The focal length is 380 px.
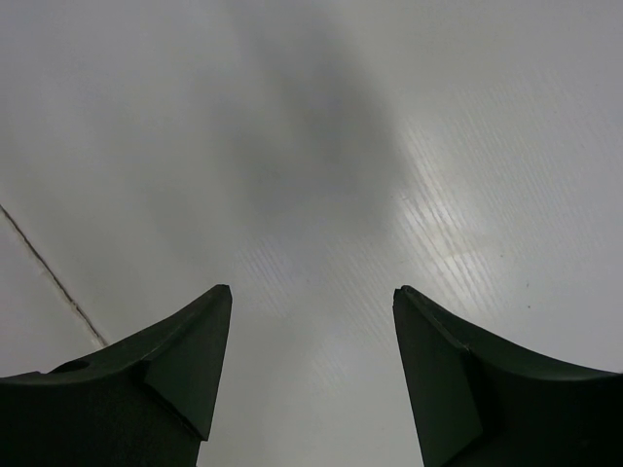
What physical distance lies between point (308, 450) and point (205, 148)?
0.914 ft

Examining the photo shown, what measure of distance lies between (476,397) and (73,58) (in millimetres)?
348

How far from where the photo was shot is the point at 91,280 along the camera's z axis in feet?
1.091

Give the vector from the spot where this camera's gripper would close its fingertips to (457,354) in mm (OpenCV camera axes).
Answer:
(34, 4, -64)

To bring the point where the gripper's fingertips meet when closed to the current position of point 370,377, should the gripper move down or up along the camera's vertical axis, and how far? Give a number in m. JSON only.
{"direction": "down", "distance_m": 0.095}

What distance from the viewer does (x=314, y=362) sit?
1.062ft

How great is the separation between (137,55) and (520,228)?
30.9cm

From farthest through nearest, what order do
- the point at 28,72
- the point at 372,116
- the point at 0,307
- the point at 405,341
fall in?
the point at 0,307, the point at 28,72, the point at 372,116, the point at 405,341

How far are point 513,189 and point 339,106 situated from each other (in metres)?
0.137

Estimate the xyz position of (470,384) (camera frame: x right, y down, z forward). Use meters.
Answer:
(0.031, 0.030, 0.078)

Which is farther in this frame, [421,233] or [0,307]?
[0,307]

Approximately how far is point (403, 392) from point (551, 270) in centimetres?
15.1

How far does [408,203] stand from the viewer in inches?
11.13

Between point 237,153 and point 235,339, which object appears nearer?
point 237,153

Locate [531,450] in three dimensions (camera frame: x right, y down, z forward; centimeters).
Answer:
(3.4, 3.4, 6.1)

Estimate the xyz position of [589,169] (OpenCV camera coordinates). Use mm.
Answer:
(187, -47, 262)

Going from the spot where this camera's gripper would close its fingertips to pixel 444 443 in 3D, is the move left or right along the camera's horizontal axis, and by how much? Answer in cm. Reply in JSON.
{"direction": "right", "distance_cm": 3.4}

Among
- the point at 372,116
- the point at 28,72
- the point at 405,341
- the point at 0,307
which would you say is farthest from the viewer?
the point at 0,307

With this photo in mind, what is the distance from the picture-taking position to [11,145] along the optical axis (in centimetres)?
31.2

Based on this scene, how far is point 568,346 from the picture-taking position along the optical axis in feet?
0.959

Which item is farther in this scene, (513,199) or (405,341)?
(513,199)

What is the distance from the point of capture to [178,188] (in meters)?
0.302

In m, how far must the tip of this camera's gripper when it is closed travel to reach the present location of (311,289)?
0.161

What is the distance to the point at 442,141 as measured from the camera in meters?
0.270

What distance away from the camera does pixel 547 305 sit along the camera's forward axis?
28.7 cm

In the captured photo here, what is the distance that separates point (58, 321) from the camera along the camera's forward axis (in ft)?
1.122

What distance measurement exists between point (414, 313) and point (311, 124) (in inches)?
7.62
